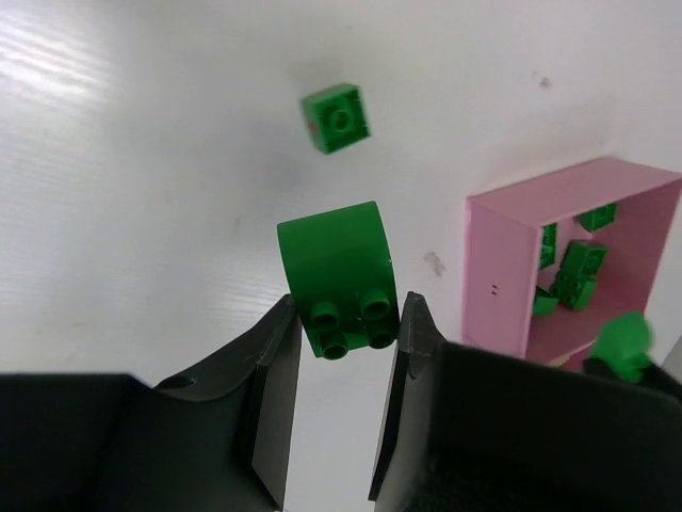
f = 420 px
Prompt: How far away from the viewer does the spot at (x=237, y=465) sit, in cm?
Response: It's about 7 centimetres away.

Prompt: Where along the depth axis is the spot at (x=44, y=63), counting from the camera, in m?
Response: It's 0.20 metres away.

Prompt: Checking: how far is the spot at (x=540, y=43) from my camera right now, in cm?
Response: That's 31 centimetres.

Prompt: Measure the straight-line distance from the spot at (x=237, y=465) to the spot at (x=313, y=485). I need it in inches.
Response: approx 16 inches

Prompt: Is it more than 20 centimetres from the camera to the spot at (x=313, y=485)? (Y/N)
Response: Y

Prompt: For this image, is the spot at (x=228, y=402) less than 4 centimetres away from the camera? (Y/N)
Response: N

